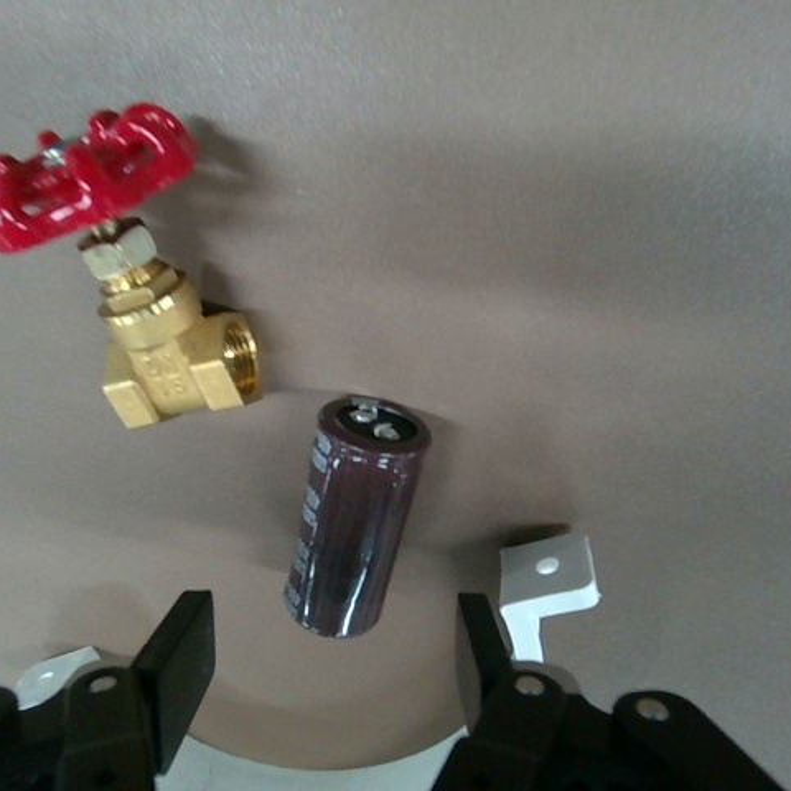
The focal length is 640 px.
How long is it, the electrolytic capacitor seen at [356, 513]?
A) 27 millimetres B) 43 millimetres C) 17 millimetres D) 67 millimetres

D) 67 millimetres

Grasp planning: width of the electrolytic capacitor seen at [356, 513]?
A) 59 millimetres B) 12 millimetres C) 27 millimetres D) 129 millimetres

C) 27 millimetres

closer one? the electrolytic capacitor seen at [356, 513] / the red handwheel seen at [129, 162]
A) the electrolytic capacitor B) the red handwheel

B) the red handwheel

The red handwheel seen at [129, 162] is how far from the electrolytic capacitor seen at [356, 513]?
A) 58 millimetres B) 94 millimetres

B) 94 millimetres

